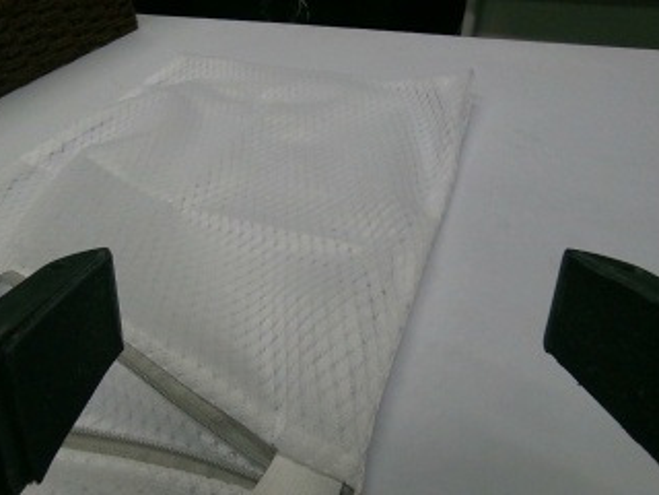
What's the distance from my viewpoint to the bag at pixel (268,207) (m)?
About 0.248 meters.
